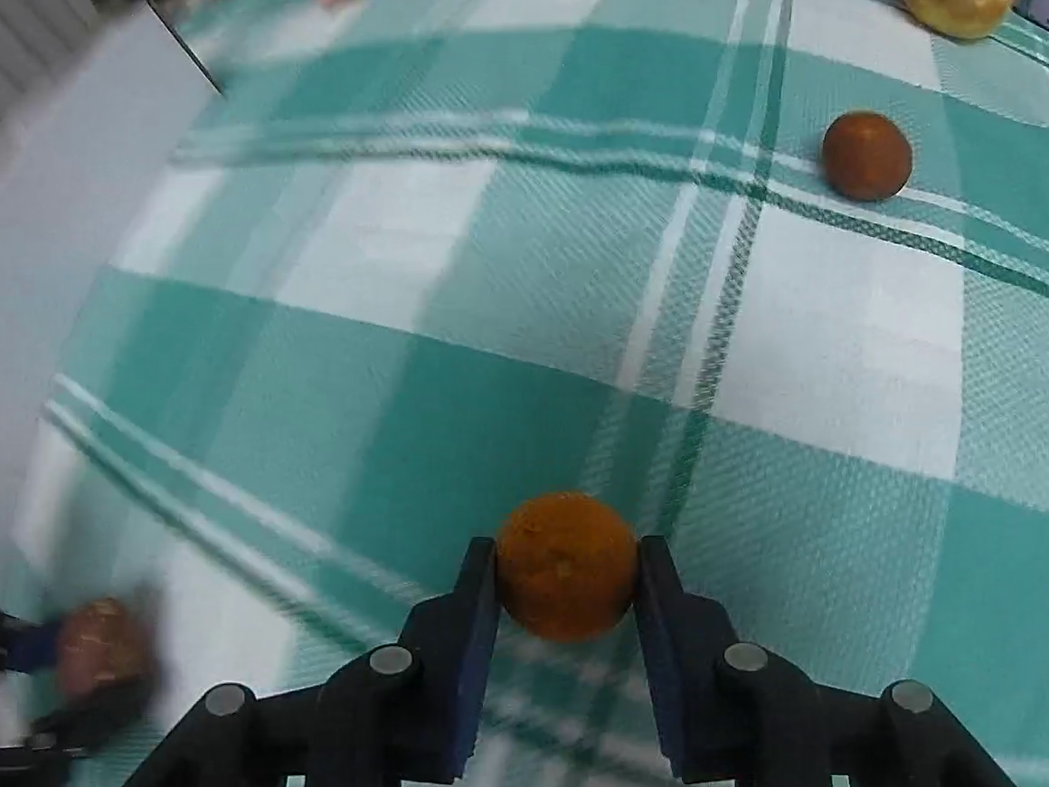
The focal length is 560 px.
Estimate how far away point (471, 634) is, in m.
0.084
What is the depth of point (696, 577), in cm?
13.4
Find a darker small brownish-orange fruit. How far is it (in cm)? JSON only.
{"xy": [567, 554], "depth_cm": 10.5}
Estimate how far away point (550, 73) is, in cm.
21.2
